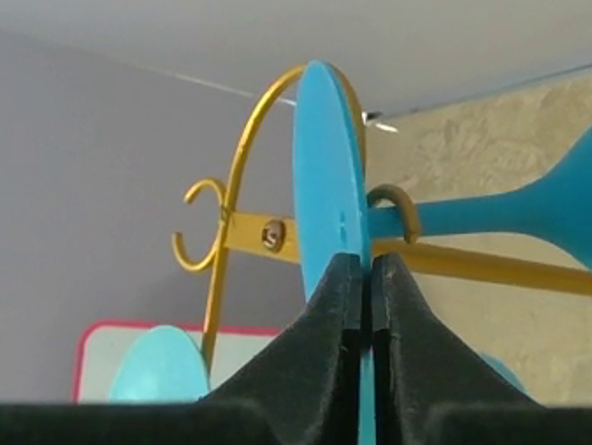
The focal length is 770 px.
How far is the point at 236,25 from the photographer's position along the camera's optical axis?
600 mm

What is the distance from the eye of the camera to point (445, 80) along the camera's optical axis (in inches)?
25.92

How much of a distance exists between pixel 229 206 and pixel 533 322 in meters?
0.381

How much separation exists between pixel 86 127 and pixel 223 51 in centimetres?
16.9

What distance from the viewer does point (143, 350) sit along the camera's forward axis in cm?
28.2

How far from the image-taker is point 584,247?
6.77 inches

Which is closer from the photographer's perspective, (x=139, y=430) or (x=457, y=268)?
(x=139, y=430)

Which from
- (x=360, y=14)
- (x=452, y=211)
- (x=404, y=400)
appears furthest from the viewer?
(x=360, y=14)

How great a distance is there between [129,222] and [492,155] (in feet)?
1.191

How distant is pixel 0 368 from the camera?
2.376ft

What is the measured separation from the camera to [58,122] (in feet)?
2.449

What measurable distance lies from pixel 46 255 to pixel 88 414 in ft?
2.432

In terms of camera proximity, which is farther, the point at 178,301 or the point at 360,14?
the point at 178,301

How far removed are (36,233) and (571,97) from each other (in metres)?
0.495

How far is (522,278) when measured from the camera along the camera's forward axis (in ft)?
0.890

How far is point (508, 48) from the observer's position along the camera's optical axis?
1.825 ft

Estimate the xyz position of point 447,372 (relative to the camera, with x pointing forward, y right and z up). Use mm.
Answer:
(86, 17, -17)

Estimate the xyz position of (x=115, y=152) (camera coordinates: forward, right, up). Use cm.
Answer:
(77.1, -17.6, 7.0)

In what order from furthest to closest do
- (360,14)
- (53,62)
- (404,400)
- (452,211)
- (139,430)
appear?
(53,62) > (360,14) > (452,211) > (404,400) > (139,430)

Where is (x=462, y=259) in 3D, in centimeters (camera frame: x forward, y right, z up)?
(25.9, 5.8, -1.3)

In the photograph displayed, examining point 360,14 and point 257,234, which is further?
point 360,14

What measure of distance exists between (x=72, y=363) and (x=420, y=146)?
1.282 feet

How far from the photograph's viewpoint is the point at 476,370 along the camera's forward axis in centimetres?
8.7
